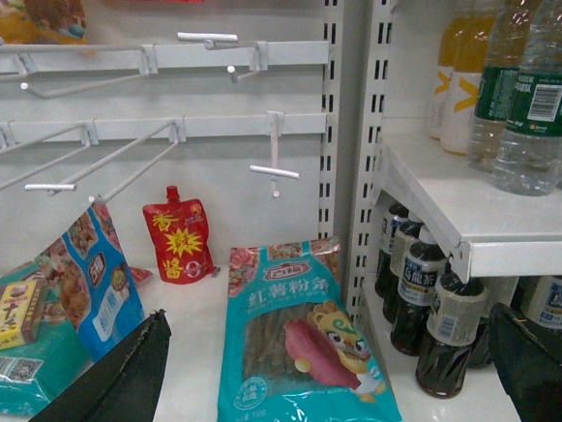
Distance from the fingertips to the teal sweet-potato noodle bag at <297, 343>: 40.3 cm.
